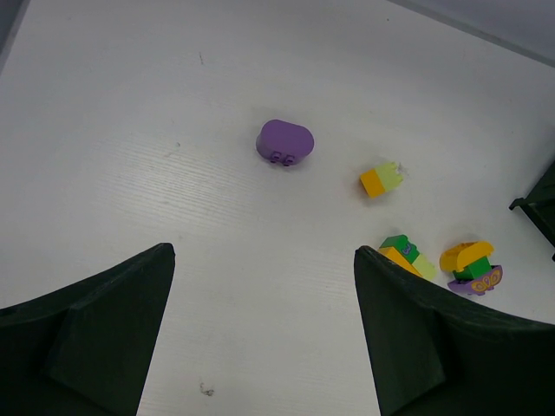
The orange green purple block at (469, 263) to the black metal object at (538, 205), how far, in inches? 6.0 in
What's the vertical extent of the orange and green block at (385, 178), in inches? 1.8 in
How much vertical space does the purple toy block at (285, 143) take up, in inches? 1.3 in
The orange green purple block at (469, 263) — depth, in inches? 16.3 in
